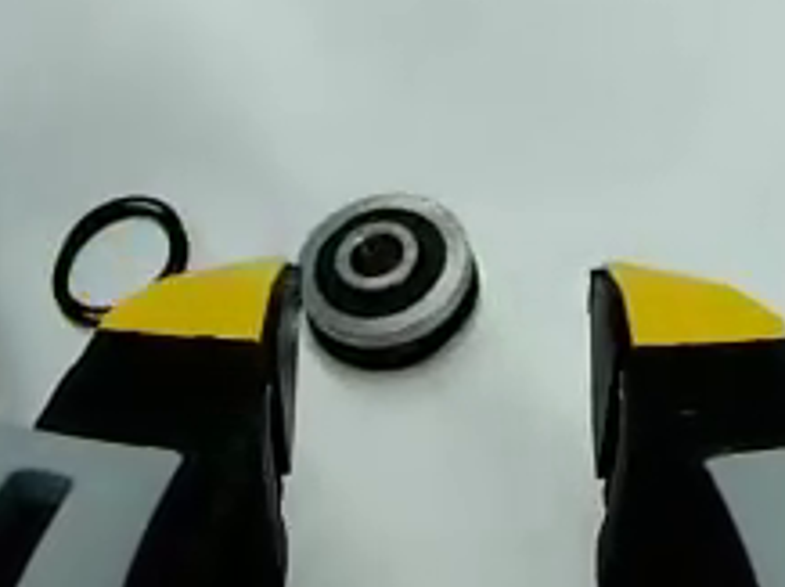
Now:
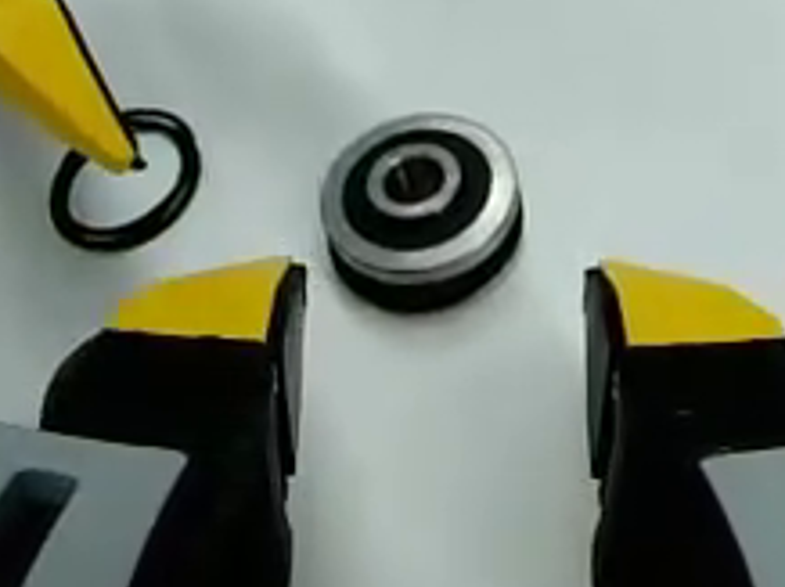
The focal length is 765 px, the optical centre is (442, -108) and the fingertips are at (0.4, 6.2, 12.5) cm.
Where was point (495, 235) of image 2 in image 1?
[453, 299]
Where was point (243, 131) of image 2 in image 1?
[228, 199]
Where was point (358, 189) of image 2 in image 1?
[327, 265]
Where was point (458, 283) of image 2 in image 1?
[422, 343]
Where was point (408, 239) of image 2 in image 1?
[375, 308]
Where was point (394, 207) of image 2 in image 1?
[360, 280]
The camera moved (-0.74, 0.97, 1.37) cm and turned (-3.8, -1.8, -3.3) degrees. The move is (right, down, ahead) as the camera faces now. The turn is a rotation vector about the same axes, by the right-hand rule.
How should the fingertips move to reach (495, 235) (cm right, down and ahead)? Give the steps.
Match in image 1: (453, 299)
Lens distortion: too large to triangulate
Estimated depth ≈ 13.9 cm
Right of the camera ≈ 1.0 cm
Down from the camera ≈ 6.7 cm
Offset = (right, down, depth) - fingertips = (1.0, 6.7, 13.9) - (0.4, 6.2, 12.5) = (0.6, 0.5, 1.4) cm
If I closed now, would that point be between the fingertips? maybe
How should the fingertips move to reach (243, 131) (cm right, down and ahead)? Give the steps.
Match in image 1: (228, 199)
Lens distortion: too large to triangulate
Estimated depth ≈ 19.4 cm
Right of the camera ≈ -5.4 cm
Down from the camera ≈ 6.4 cm
Offset = (right, down, depth) - fingertips = (-5.4, 6.4, 19.4) - (0.4, 6.2, 12.5) = (-5.8, 0.2, 6.9) cm
If I closed now, would that point be between the fingertips? no
